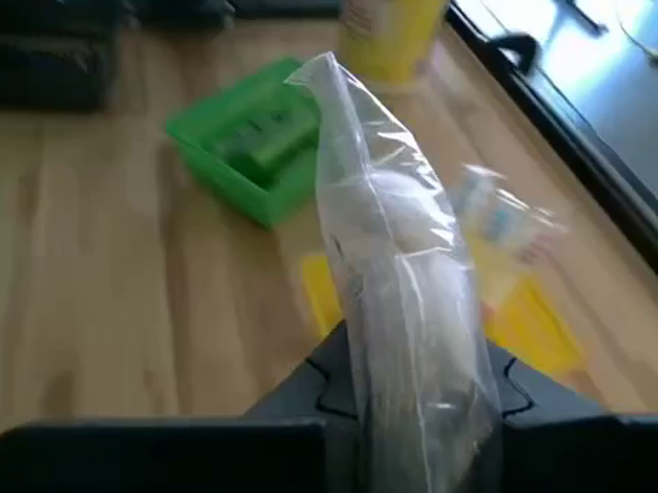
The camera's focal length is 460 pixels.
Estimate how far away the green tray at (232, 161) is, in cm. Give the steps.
Physical size ≈ 11.9 cm
Edges: (228, 88), (293, 209)
Apparent size = sqrt((293 - 228)^2 + (209 - 88)^2) = 137 px
Distance = focal length * physical size / apparent size = 460 * 11.9 / 137 = 40.0 cm
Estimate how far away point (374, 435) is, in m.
0.071
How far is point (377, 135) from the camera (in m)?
0.111
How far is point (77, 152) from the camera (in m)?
0.392
